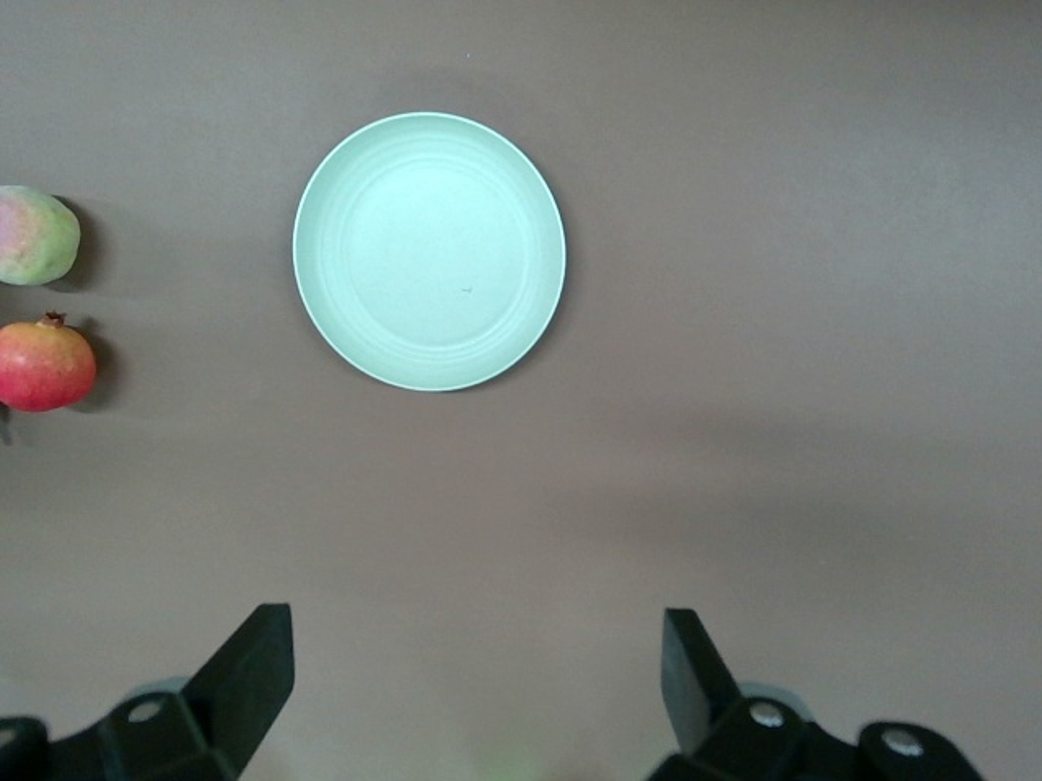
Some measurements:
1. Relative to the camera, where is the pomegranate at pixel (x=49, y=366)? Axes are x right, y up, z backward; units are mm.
(-389, 21, -510)
